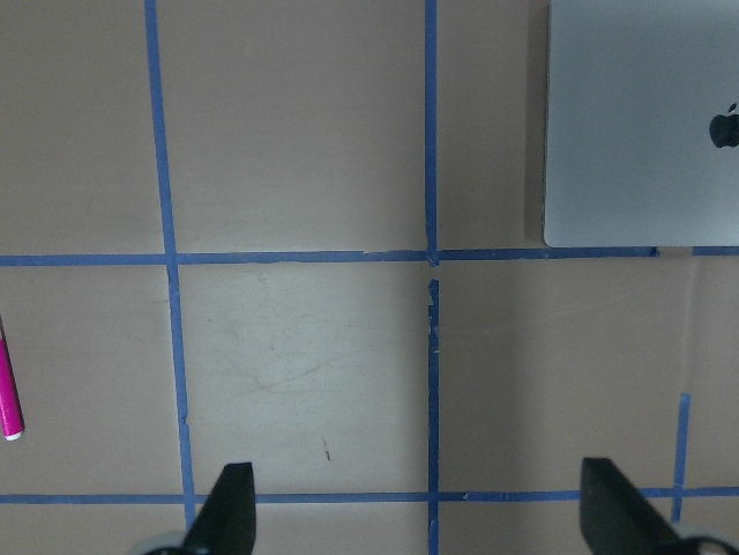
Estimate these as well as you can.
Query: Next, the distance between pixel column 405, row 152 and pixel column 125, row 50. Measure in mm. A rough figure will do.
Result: Best guess: 260 mm.
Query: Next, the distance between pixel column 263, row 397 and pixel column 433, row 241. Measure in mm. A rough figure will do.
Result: Best guess: 220 mm.
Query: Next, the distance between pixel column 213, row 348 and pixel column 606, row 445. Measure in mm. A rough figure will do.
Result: Best guess: 391 mm.
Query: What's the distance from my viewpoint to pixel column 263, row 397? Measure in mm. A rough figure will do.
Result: I'd estimate 516 mm.
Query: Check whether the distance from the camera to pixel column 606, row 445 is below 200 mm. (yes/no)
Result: no
